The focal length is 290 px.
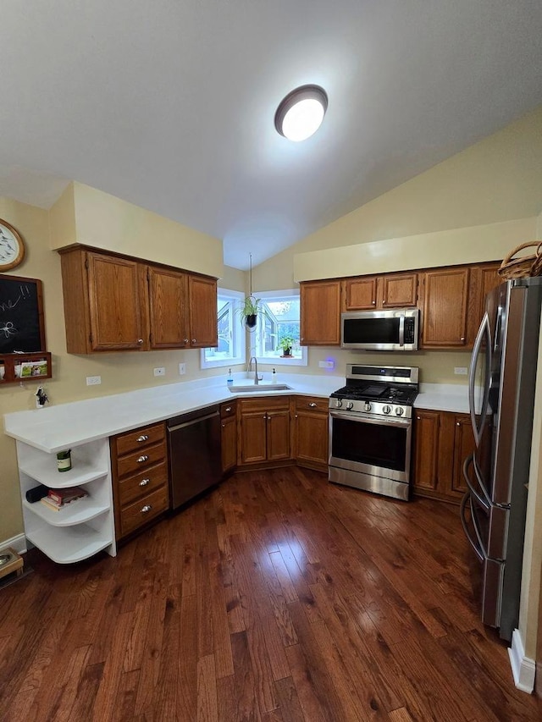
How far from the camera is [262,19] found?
55.8 inches

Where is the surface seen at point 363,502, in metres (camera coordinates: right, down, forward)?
(0.88, 1.34, 2.76)

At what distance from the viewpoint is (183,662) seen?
1.39 m

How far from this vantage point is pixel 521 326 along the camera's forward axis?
136 centimetres

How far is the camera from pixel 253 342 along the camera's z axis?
14.2 feet

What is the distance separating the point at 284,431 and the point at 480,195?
3060mm

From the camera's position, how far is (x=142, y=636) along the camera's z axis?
1.51 metres

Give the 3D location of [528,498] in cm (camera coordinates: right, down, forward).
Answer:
(121, 64, 137)

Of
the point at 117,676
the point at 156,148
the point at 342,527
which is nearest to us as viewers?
the point at 117,676

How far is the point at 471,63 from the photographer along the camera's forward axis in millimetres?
1890

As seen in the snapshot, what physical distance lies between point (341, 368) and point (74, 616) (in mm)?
3105

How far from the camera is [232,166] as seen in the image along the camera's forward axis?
7.42 ft

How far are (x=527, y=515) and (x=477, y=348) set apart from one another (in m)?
0.87

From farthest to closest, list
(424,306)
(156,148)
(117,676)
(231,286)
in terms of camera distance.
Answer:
(231,286) > (424,306) > (156,148) > (117,676)

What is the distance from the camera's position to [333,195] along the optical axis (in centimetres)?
295

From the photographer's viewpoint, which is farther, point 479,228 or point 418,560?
point 479,228

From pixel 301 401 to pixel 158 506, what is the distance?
1.74 metres

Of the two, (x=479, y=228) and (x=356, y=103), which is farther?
(x=479, y=228)

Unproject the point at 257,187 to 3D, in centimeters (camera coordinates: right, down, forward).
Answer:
(-12, -152, 256)

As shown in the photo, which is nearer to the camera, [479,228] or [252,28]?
[252,28]

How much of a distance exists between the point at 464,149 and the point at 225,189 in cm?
227

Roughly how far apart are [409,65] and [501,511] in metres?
2.65

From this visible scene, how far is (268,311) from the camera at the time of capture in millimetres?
4254
